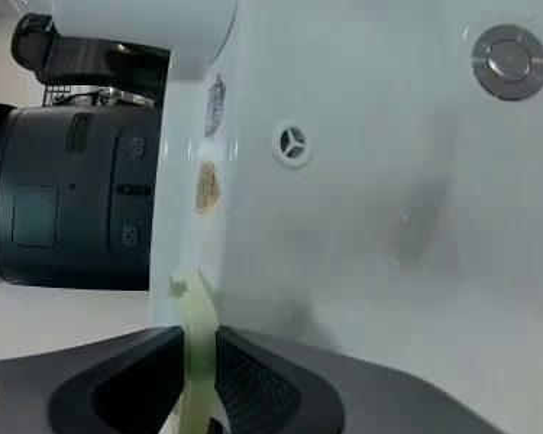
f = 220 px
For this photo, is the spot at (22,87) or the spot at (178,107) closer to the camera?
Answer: spot at (178,107)
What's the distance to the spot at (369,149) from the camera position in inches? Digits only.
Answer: 5.5
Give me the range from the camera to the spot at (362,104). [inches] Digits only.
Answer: 5.3
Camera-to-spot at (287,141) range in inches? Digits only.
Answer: 4.8
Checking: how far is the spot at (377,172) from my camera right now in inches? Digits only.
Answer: 5.7
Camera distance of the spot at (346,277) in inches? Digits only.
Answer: 5.7
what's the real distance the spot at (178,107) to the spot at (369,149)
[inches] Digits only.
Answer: 5.9
